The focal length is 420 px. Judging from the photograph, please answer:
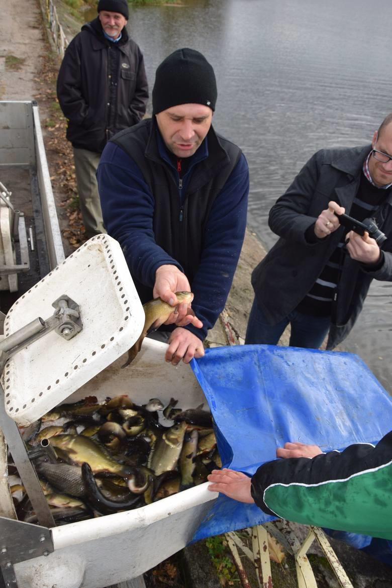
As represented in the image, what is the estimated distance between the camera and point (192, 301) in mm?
2637

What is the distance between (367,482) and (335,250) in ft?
6.43

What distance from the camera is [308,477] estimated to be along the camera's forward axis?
1671 mm

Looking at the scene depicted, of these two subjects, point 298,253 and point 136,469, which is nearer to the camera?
point 136,469

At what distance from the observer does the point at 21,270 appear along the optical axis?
13.0ft

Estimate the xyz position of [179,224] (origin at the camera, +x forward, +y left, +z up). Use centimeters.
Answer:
(256, 10, 42)

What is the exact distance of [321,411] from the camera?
2430mm

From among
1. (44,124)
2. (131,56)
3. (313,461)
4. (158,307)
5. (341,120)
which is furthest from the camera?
(341,120)

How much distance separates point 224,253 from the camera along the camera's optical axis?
8.54 ft

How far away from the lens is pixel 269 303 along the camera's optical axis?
11.2ft

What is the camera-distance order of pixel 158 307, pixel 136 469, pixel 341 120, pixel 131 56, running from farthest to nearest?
pixel 341 120 > pixel 131 56 > pixel 136 469 > pixel 158 307

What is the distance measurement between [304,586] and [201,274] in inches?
69.9

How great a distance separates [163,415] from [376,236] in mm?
1831

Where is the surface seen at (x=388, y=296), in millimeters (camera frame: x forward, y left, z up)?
(7734, -3505, -41)

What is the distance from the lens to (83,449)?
96.2 inches

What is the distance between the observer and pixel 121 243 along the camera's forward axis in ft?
7.89

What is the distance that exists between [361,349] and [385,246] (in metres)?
4.12

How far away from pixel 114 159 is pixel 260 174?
923 centimetres

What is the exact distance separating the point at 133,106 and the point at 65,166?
126 inches

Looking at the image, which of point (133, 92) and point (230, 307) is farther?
point (230, 307)

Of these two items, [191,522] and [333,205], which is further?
[333,205]

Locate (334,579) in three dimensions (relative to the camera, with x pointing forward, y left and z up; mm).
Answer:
(2930, -960, -1973)

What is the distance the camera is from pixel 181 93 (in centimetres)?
212
